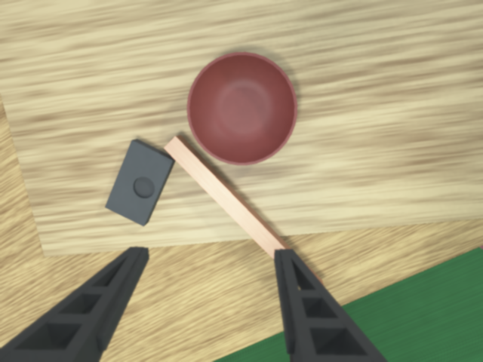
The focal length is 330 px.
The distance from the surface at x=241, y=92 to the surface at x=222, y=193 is 11.3 centimetres.
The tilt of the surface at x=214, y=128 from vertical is 52°.
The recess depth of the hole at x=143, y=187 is 0.5 centimetres.
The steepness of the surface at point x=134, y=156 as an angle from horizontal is 0°.
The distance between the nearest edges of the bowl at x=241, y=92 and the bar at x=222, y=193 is 1.7 centimetres.
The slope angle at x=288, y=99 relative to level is 58°.
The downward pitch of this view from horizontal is 77°.
